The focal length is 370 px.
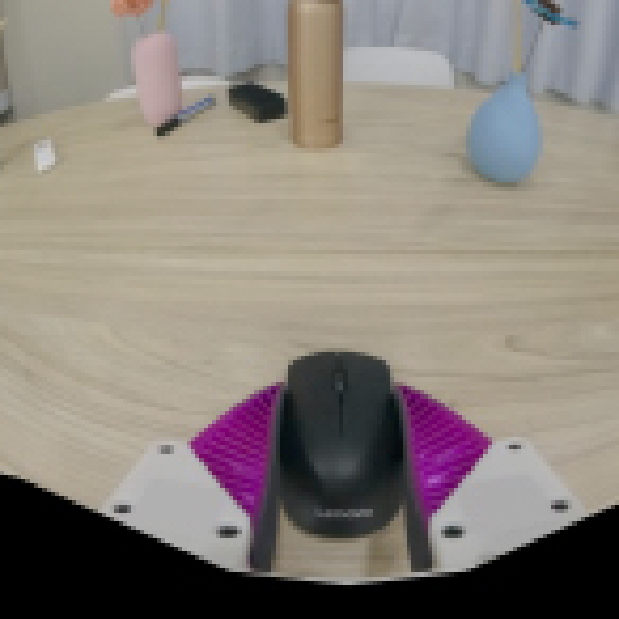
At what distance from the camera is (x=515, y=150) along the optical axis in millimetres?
308

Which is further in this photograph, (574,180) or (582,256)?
(574,180)

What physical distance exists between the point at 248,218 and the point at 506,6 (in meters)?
0.99

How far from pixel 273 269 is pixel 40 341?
0.20 m

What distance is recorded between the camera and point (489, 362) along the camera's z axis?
216 mm

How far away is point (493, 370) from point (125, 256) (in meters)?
0.30

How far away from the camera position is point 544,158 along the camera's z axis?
40.8cm

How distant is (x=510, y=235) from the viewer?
29.8 centimetres

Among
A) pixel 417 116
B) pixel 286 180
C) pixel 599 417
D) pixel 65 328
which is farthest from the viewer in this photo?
pixel 417 116

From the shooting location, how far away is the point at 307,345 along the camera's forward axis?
23.3 centimetres

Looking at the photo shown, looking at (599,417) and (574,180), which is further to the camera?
(574,180)

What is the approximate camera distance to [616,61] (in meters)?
0.70

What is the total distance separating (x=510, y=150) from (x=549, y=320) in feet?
0.62

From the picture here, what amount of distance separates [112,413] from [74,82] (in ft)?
4.41

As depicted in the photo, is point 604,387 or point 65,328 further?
point 65,328

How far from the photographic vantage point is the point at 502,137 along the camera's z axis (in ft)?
1.00

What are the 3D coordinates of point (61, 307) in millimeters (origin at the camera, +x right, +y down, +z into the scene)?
(-203, 8, 252)

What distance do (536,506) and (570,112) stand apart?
2.868 ft

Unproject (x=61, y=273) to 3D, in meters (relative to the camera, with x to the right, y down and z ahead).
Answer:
(-0.225, -0.021, 0.277)

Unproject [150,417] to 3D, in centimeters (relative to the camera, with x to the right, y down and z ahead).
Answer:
(-9.4, 6.7, 19.9)

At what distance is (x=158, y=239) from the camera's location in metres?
0.30

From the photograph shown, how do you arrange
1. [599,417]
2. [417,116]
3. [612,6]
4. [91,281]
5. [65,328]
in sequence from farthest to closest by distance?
[612,6]
[417,116]
[91,281]
[65,328]
[599,417]

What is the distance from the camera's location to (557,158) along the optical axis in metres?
0.41
